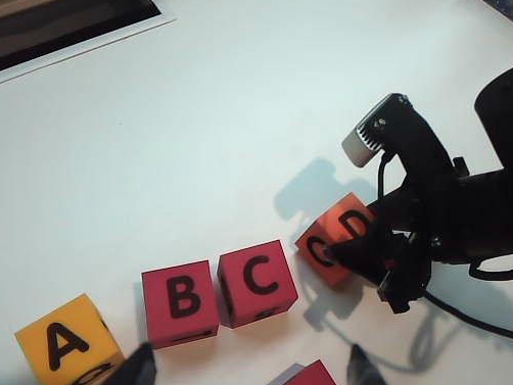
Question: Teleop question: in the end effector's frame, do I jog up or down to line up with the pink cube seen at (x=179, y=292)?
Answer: Down.

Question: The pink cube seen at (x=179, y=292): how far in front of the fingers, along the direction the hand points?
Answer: 19.8 cm.

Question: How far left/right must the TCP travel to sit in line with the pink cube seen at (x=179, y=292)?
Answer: Left: 8.0 cm.

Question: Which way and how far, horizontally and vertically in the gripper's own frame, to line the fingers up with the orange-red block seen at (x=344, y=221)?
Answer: Right: 4.8 cm, then down: 14.4 cm.

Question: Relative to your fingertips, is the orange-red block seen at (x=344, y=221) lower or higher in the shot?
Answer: Higher.

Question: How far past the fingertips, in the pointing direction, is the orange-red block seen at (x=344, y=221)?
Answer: 26.0 cm.

